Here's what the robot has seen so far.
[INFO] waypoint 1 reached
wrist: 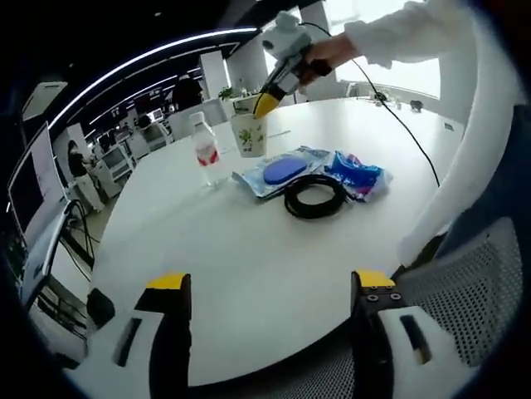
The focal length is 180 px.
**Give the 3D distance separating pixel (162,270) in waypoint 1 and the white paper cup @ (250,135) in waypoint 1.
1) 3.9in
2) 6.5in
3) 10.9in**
3

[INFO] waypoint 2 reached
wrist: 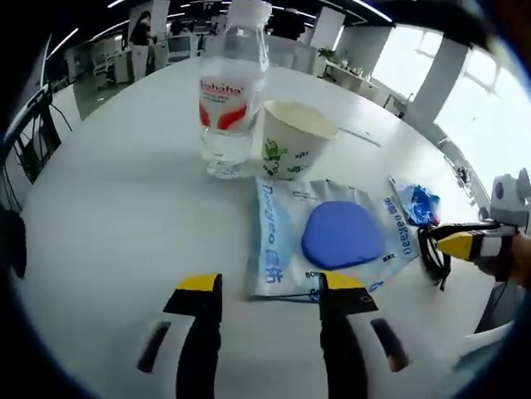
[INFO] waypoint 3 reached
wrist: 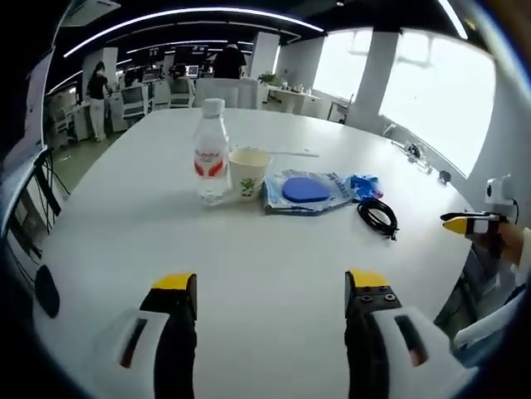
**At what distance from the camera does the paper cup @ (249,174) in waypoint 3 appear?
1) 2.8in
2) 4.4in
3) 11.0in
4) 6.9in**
3

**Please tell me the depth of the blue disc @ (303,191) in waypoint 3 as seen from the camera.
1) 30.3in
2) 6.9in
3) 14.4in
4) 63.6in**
3

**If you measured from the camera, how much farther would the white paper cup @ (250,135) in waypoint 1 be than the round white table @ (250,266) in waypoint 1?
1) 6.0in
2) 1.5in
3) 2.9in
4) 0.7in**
3

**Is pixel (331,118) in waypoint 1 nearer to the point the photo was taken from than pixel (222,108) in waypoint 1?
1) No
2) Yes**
2

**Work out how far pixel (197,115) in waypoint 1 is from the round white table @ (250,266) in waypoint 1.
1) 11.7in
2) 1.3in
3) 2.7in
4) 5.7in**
1

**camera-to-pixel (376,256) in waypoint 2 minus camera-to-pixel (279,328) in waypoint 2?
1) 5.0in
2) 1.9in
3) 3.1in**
2

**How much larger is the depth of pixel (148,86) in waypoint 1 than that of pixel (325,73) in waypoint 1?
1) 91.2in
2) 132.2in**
2

